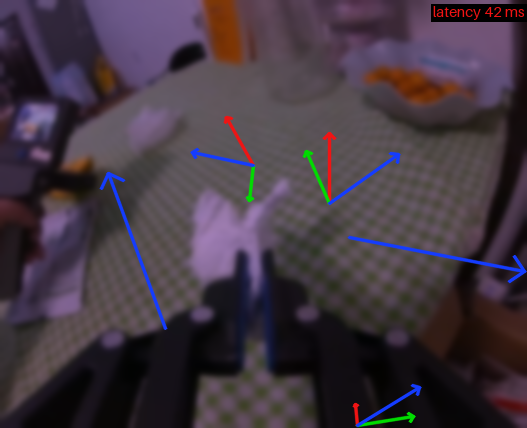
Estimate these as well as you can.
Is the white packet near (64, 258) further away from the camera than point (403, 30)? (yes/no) no
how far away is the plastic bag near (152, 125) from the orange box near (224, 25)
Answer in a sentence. The distance from the orange box near (224, 25) to the plastic bag near (152, 125) is 15.2 inches.
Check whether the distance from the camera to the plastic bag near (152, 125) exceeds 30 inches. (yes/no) no
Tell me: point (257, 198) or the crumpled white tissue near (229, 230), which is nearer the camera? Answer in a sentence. In the depth comparison of point (257, 198) and the crumpled white tissue near (229, 230), the closer one is the crumpled white tissue near (229, 230).
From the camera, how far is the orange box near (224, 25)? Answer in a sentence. The estimated depth of the orange box near (224, 25) from the camera is 22.6 inches.
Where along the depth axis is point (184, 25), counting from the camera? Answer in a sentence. Point (184, 25) lies at roughly 36.7 inches from the camera.
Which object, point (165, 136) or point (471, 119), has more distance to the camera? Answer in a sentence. Of point (165, 136) and point (471, 119), the one farther from the camera is point (165, 136).
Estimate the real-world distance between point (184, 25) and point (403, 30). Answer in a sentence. A string stretched from point (184, 25) to point (403, 30) would measure 34.7 inches.
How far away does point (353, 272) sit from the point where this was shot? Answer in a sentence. Point (353, 272) appears at a camera distance of 7.5 inches.
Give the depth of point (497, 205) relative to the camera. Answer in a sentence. The depth of point (497, 205) is 13.0 inches.
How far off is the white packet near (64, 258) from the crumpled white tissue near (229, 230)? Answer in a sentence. The actual distance between the crumpled white tissue near (229, 230) and the white packet near (64, 258) is close to 9.4 inches.
